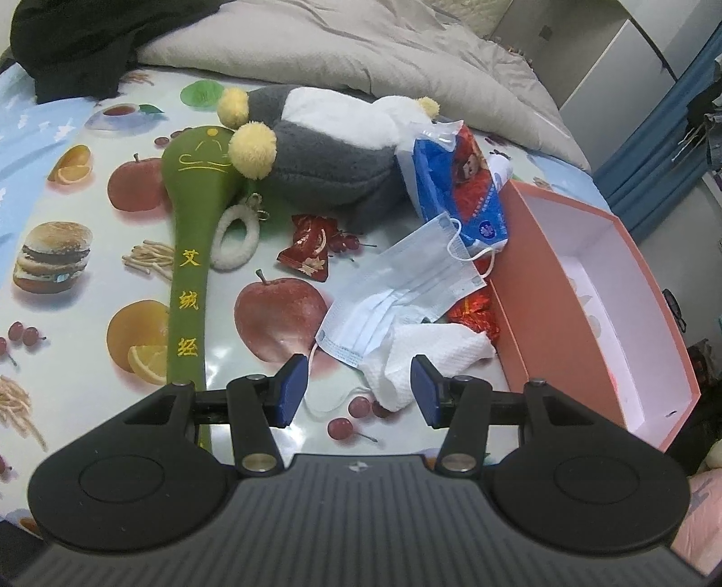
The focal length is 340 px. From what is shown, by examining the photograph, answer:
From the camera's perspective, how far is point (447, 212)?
34.3cm

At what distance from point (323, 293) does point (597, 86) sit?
209.8 centimetres

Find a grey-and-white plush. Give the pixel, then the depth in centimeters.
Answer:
(334, 149), 29.1 centimeters

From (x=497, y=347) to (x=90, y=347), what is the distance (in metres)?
0.40

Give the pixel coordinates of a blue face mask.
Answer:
(406, 289)

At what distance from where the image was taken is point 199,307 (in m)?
0.24

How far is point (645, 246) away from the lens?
178.5cm

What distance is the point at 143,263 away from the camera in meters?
0.27

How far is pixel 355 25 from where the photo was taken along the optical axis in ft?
2.07

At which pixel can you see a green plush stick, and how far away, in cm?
(189, 252), 25.3 cm

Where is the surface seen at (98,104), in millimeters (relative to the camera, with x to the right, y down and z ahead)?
(-395, -272, 339)

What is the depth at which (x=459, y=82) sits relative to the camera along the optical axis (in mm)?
572

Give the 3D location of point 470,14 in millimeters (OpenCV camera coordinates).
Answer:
(614, -1502, 1361)

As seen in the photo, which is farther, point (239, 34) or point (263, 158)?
point (239, 34)

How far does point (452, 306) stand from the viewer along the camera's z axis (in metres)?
0.34

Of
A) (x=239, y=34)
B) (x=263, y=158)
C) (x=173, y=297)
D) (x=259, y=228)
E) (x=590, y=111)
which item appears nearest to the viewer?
(x=173, y=297)

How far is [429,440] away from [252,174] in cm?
28.1

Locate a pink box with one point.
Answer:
[600,289]

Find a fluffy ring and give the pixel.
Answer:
(237,239)

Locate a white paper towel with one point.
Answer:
[429,356]

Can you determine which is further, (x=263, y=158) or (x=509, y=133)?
(x=509, y=133)

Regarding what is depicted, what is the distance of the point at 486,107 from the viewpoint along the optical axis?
602 millimetres

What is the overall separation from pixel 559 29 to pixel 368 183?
2228mm
